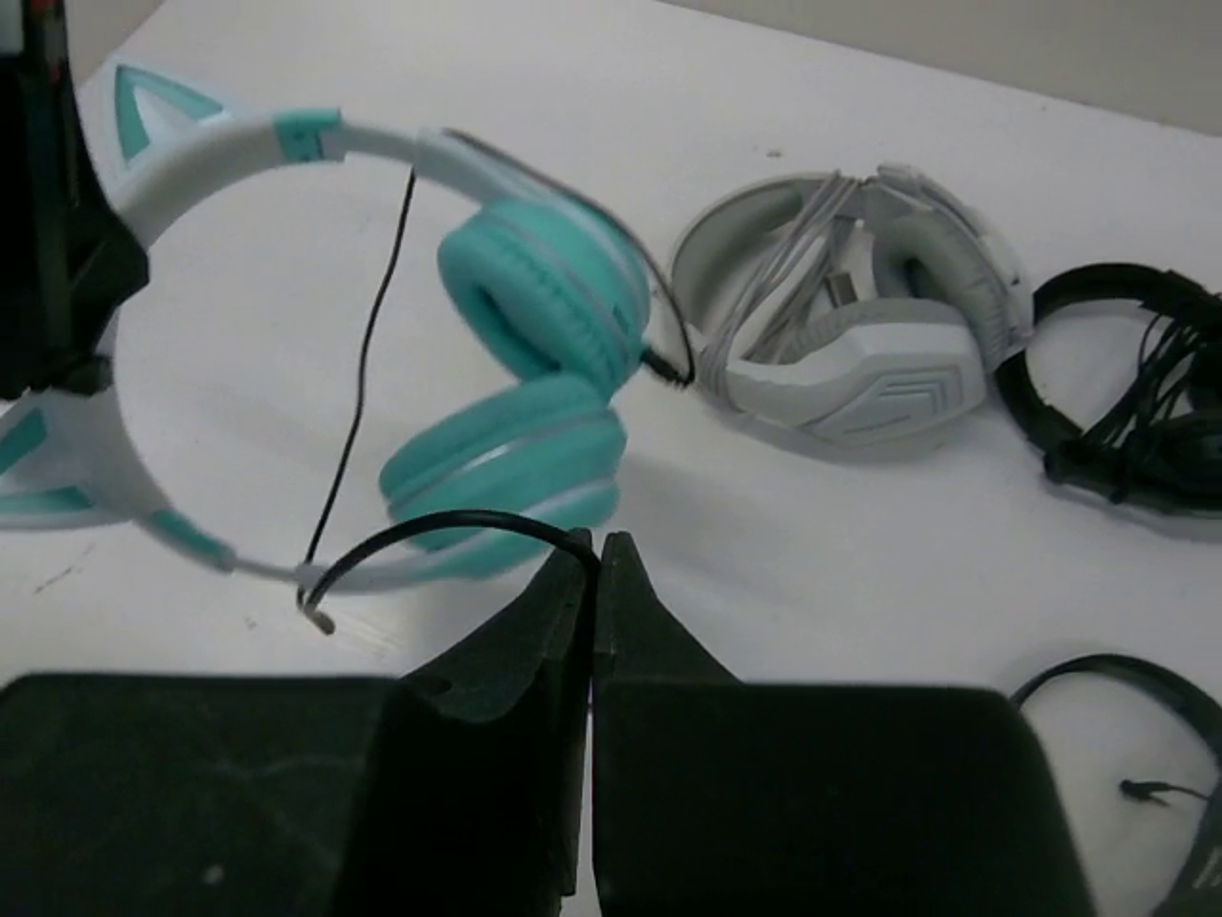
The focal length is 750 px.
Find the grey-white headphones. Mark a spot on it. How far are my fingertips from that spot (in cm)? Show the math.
Where the fingertips would meet: at (598, 549), depth ≈ 14.9 cm
Grey-white headphones: at (884, 367), depth ≈ 40.6 cm
Forward = object depth - fingertip depth = 40.6 - 14.9 = 25.7 cm
Right of the fingertips ≈ 14.5 cm
Down from the fingertips ≈ -6.5 cm
Straight-line distance = √(forward² + right² + down²) = √(25.7² + 14.5² + (-6.5)²) = 30.2 cm
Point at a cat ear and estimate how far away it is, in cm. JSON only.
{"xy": [44, 478], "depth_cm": 22.4}
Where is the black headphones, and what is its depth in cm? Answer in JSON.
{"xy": [1152, 459], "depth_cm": 42.8}
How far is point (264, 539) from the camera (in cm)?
45.7
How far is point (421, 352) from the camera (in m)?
0.514
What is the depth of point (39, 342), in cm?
18.0
